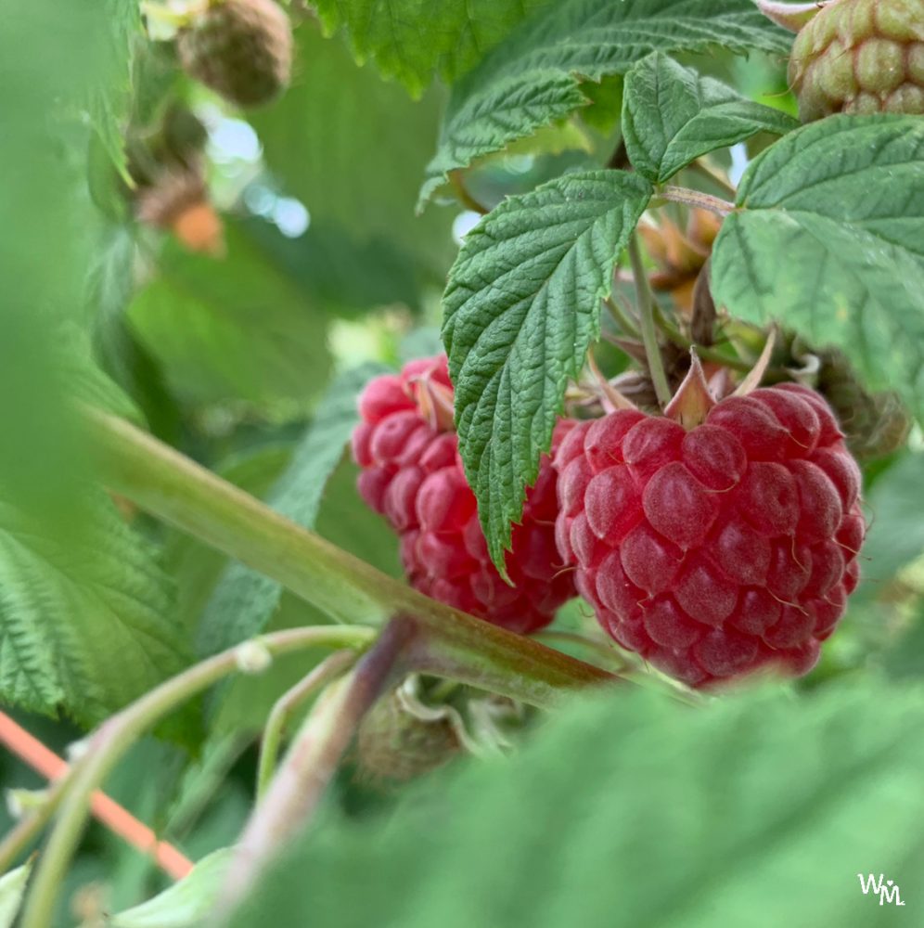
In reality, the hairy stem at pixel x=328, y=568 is 0.4 centimetres wide.
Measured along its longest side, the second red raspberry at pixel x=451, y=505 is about 2.4 centimetres.
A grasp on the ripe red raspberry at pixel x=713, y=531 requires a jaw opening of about 2.1 centimetres.
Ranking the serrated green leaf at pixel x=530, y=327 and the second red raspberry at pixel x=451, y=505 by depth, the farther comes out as the second red raspberry.
